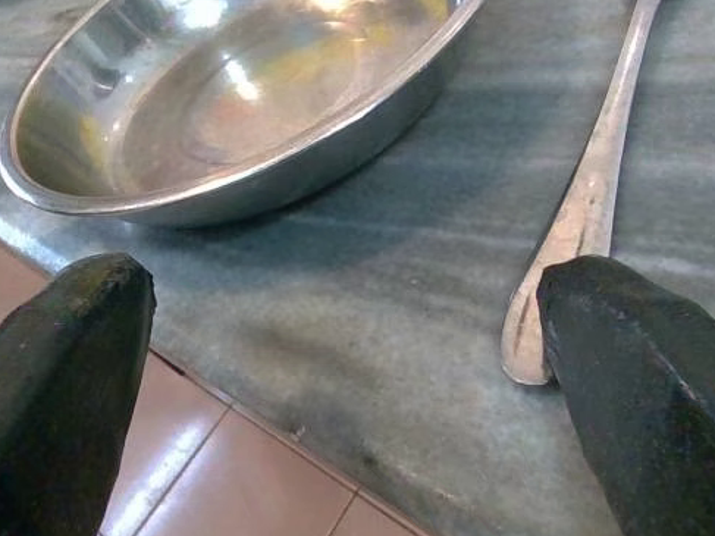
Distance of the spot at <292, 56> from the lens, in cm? 19.8
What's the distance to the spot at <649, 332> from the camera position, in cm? 7.0
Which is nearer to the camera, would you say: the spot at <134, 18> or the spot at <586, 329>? spot at <586, 329>
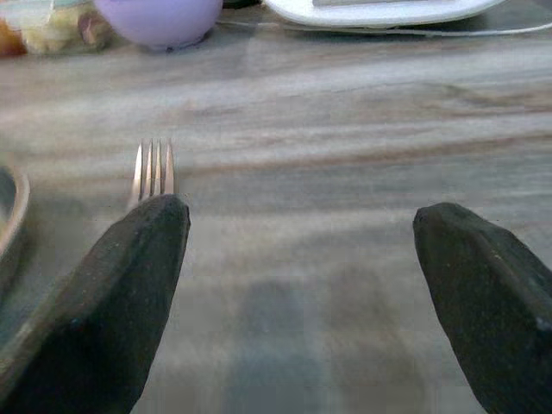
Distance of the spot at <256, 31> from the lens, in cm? 37.4
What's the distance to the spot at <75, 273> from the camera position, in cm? 6.3
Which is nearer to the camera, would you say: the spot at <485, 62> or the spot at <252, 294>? spot at <252, 294>
